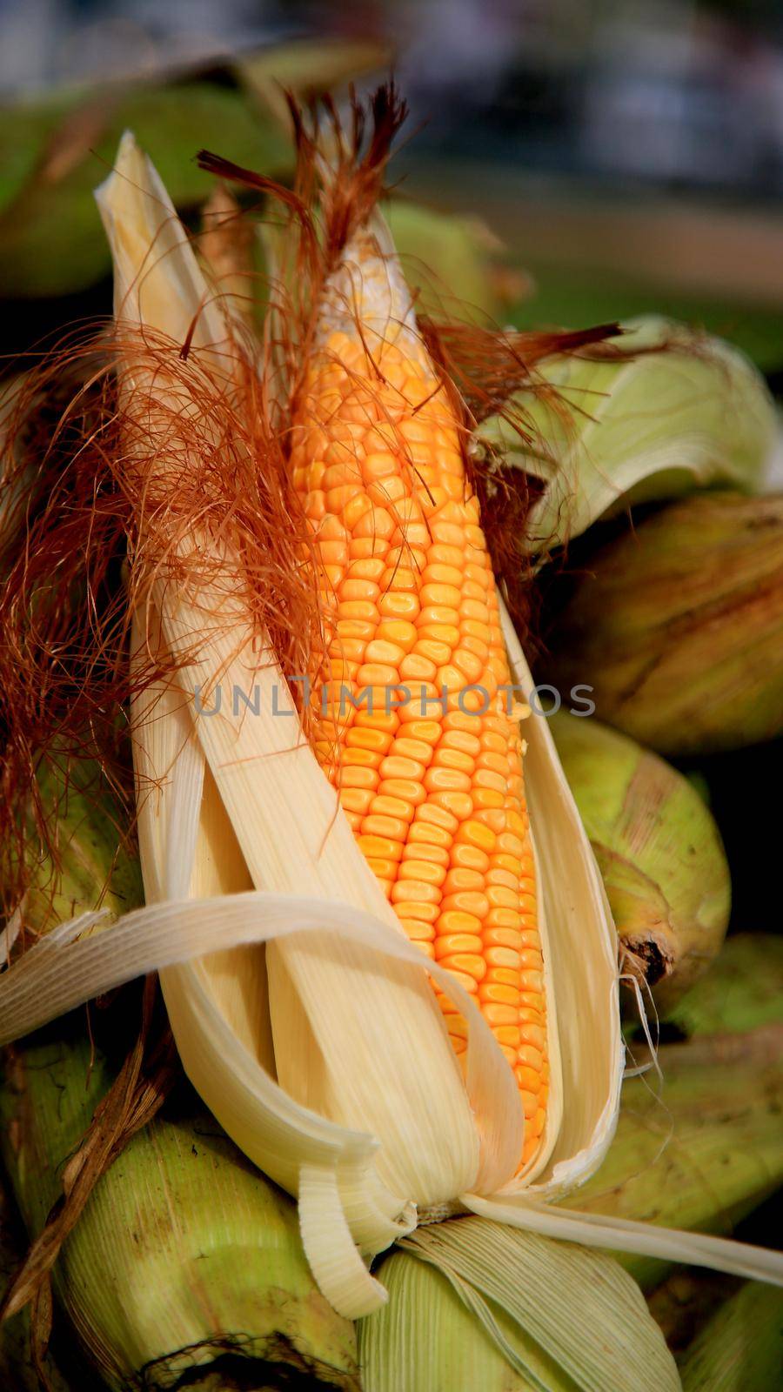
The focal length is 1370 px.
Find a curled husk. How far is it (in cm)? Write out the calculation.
Pixel: (636, 428)
Opposite edges: (505, 461), (766, 389)
Size in the image = √((766 - 505)² + (461 - 389)²) = 271 px
Physical size ≈ 6.2 cm
Depth = focal length · physical size / size in the image = 1370 · 6.2 / 271 = 31.3 cm
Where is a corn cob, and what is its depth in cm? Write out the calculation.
Pixel: (438, 652)
Opposite edges: (361, 241), (521, 1160)
Size in the image = √((521 - 361)² + (1160 - 241)²) = 933 px
Physical size ≈ 18.1 cm
Depth = focal length · physical size / size in the image = 1370 · 18.1 / 933 = 26.6 cm
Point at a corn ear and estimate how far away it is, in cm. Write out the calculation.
Pixel: (350, 880)
Opposite edges: (124, 145), (425, 1206)
Size in the image = √((425 - 124)² + (1206 - 145)²) = 1103 px
Physical size ≈ 20.0 cm
Depth = focal length · physical size / size in the image = 1370 · 20.0 / 1103 = 24.8 cm
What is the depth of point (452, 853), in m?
0.26
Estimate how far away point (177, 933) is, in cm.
23.4
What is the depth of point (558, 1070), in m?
0.27
